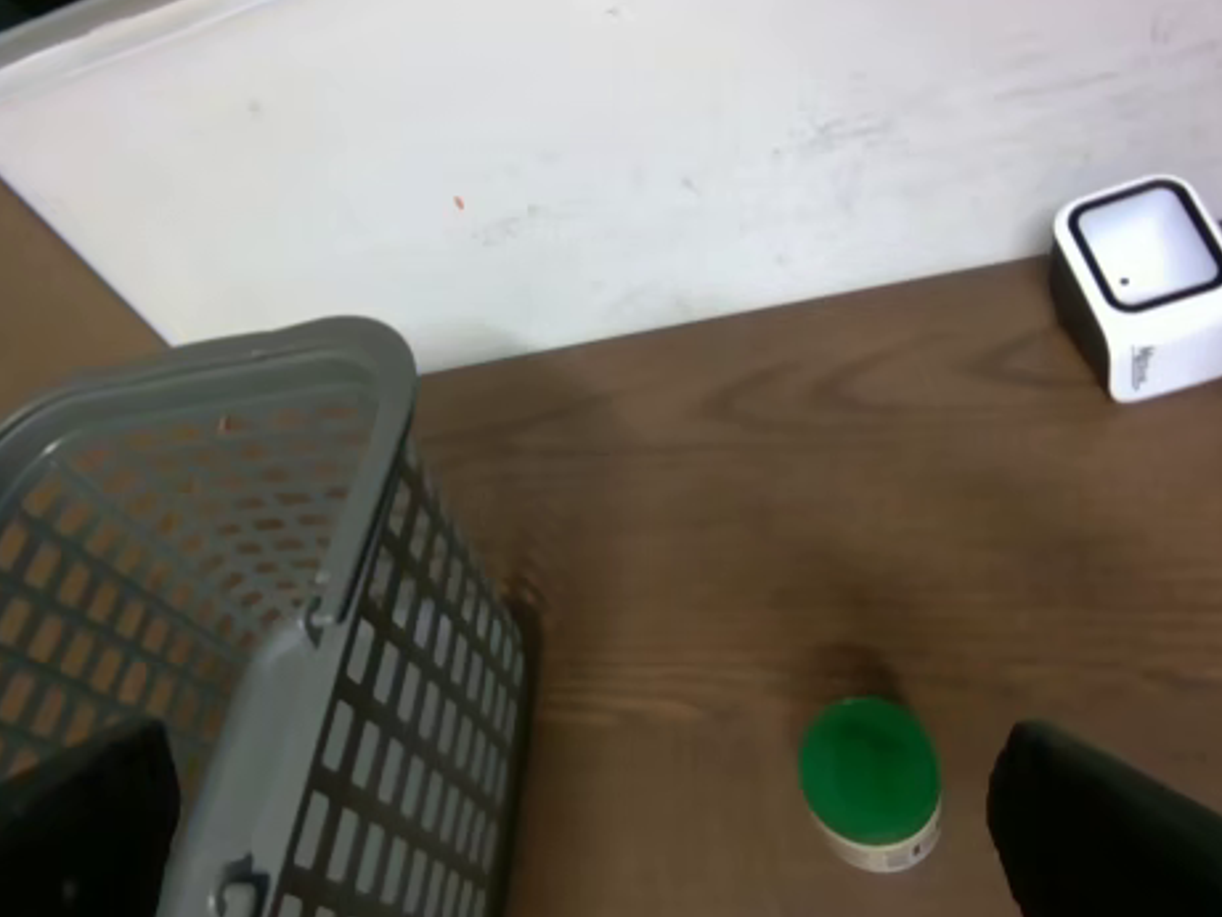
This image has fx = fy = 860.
further back: the white barcode scanner or the ribbed green cap	The white barcode scanner.
breadth of the ribbed green cap	62 millimetres.
range the white barcode scanner at <1157, 298> to the ribbed green cap at <868, 754>	346 millimetres.
